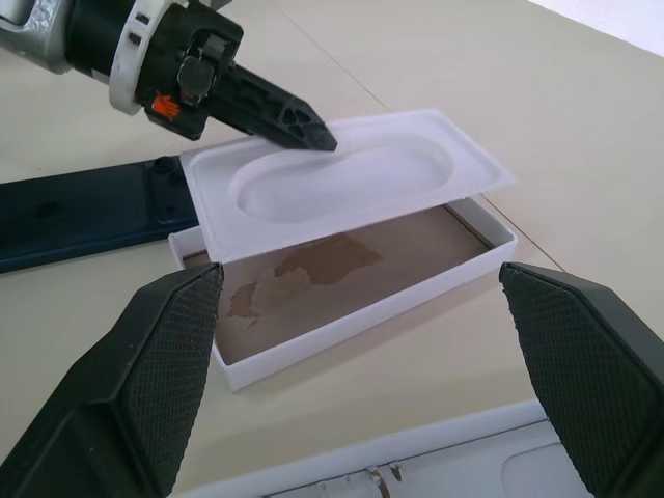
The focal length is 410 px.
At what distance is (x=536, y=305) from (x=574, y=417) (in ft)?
0.073

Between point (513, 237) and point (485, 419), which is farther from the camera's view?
point (513, 237)

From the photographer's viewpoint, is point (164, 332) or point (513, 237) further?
point (513, 237)

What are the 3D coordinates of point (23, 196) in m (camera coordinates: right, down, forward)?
(-0.193, -0.033, 0.257)

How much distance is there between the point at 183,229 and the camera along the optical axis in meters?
0.244

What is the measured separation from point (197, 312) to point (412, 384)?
0.123m

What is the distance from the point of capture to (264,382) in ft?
0.590

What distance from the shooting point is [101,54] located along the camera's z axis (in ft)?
0.613

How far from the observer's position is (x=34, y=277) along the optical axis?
0.732ft

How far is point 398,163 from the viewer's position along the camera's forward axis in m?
0.238

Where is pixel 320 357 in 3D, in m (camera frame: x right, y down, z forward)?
(-0.003, 0.050, 0.188)

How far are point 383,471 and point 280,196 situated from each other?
13.4 centimetres

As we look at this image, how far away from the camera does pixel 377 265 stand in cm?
22.8

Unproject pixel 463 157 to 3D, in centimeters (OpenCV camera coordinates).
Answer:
(8.0, -5.3, 23.8)

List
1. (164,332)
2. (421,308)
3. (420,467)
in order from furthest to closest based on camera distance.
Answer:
(421,308), (420,467), (164,332)

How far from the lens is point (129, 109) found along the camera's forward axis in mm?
202

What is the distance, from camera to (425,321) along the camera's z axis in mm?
202

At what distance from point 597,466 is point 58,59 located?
242 millimetres

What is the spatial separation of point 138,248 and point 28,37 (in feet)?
0.370

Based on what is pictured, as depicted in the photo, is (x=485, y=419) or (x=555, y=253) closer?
(x=485, y=419)

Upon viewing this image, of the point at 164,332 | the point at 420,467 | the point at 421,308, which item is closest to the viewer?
the point at 164,332

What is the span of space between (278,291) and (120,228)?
0.105 meters

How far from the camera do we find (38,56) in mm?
184
